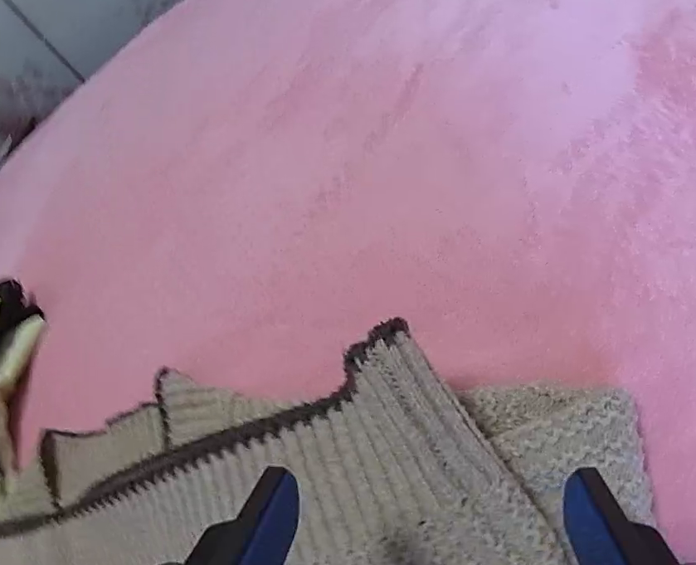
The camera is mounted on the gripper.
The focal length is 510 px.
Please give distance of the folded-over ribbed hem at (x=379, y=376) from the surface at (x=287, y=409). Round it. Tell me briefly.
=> Close to 5 centimetres.
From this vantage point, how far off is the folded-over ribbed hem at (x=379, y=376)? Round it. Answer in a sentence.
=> I'd say 19 centimetres.
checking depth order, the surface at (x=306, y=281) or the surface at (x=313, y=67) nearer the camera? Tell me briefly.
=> The surface at (x=306, y=281).
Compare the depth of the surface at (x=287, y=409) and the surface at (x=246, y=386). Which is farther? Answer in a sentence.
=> The surface at (x=246, y=386) lies farther out.
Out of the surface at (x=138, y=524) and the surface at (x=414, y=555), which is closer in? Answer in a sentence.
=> The surface at (x=414, y=555) is in front.
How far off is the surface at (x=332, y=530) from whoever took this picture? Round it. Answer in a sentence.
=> It's roughly 17 centimetres from the lens.
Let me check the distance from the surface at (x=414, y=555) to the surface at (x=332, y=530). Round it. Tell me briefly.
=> roughly 3 centimetres
